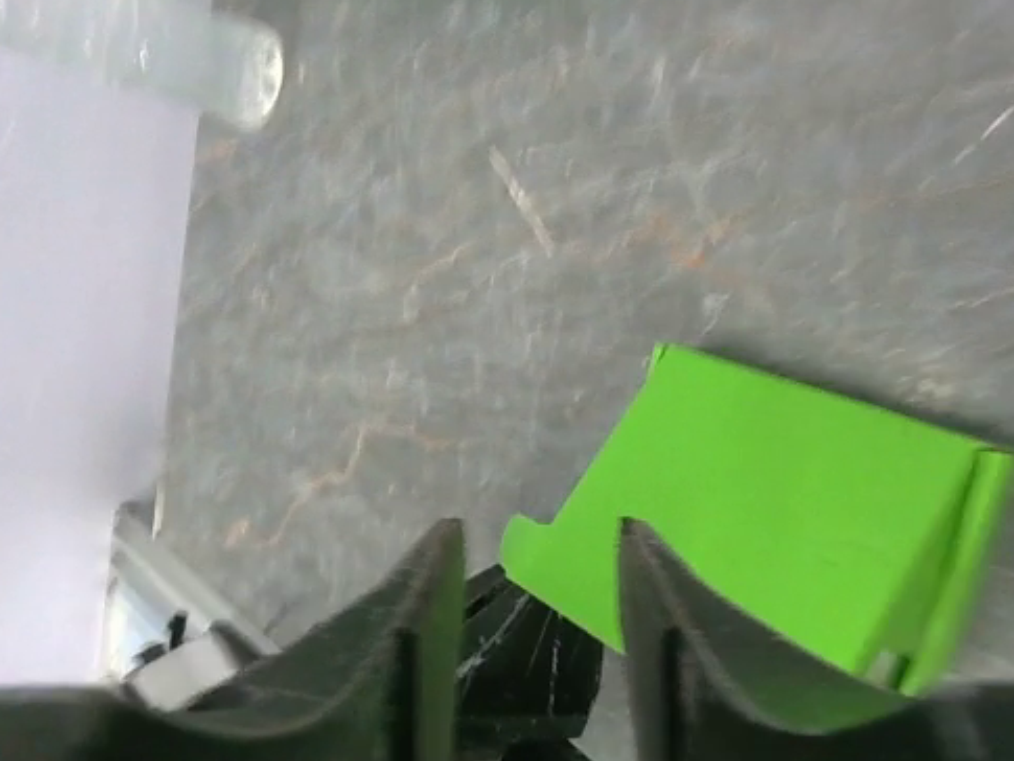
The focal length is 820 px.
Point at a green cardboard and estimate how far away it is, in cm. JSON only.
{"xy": [839, 517], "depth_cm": 23.8}
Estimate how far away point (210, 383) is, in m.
0.62
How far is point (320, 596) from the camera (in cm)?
51.5
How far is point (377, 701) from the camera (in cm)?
7.3
